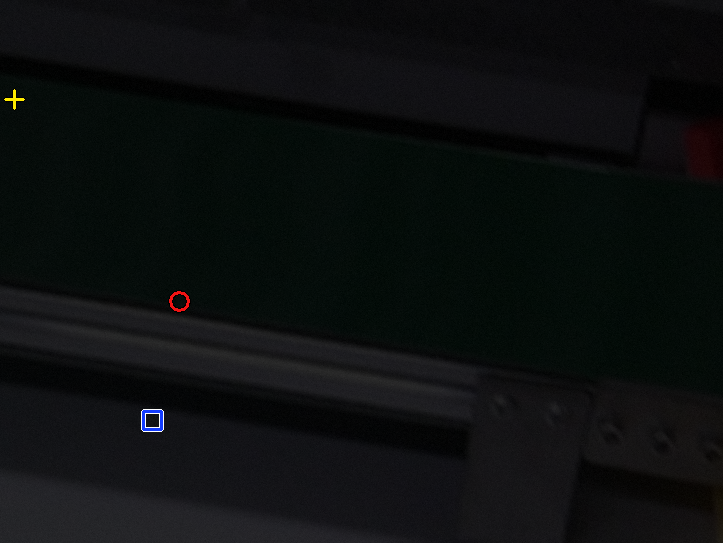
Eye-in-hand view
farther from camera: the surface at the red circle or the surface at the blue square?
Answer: the surface at the blue square
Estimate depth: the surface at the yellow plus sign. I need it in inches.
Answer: roughly 18 in
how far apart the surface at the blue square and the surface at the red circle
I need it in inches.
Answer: roughly 3 in
